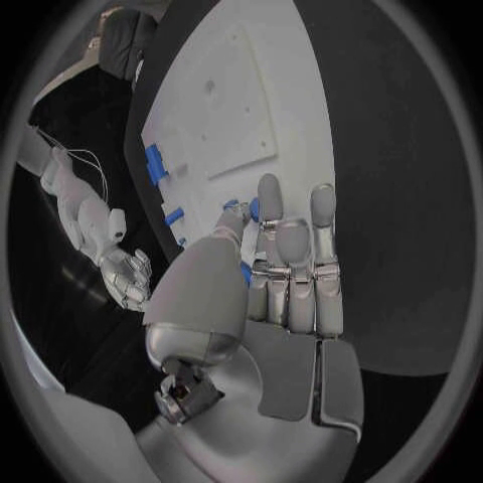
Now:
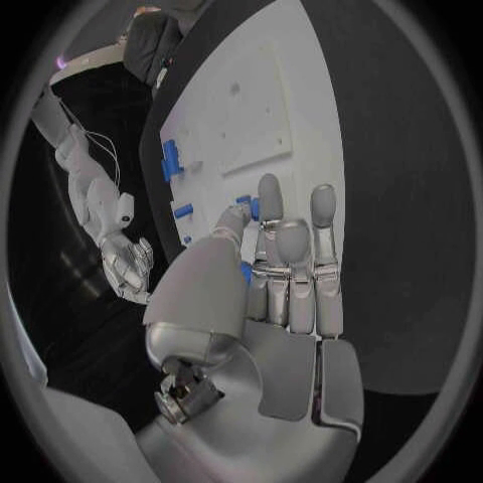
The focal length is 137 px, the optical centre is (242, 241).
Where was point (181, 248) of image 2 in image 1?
[179, 248]
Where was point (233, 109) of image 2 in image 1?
[212, 109]
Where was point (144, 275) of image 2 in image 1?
[144, 285]
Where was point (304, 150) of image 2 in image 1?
[290, 151]
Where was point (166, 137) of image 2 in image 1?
[148, 141]
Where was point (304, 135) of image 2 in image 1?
[290, 134]
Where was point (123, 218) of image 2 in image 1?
[116, 235]
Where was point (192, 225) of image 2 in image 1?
[185, 229]
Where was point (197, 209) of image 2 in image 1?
[188, 213]
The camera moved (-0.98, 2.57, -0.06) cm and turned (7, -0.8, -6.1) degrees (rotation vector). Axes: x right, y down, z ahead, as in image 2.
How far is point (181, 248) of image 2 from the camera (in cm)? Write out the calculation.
In image 1: (179, 248)
Lens distortion: too large to triangulate
Depth by eye ≈ 44.1 cm
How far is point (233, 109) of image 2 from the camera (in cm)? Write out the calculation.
In image 1: (212, 109)
Lens distortion: too large to triangulate
Depth by eye ≈ 14.0 cm
